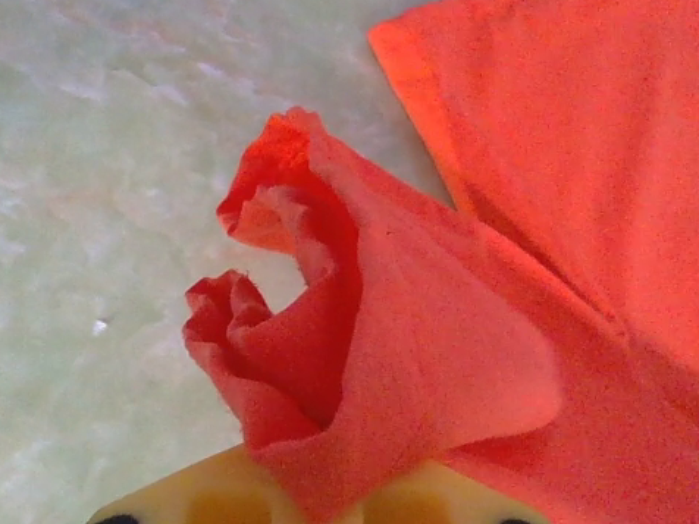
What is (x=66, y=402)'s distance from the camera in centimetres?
27.5

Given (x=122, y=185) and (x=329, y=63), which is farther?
(x=329, y=63)

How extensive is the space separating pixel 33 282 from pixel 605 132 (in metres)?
0.36

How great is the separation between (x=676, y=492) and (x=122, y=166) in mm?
351

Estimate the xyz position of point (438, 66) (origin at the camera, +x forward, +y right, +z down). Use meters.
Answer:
(0.350, 0.054, -0.119)

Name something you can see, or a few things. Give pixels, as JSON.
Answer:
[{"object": "leg hem", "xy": [325, 375]}]

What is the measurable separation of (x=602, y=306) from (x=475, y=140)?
12.8 centimetres

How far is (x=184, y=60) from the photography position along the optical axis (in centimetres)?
31.3

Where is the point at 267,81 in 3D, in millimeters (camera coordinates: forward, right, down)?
(327, -47, -104)

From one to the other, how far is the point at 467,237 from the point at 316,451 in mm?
260

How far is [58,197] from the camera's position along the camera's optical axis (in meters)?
0.28

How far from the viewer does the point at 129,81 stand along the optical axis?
0.30 meters

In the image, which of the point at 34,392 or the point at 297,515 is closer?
the point at 297,515

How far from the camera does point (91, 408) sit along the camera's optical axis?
0.28 metres

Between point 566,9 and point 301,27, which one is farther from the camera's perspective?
point 566,9

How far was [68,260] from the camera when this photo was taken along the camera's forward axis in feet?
0.93

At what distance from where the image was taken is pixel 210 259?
30.5 cm

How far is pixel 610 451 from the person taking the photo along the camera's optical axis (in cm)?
33.0
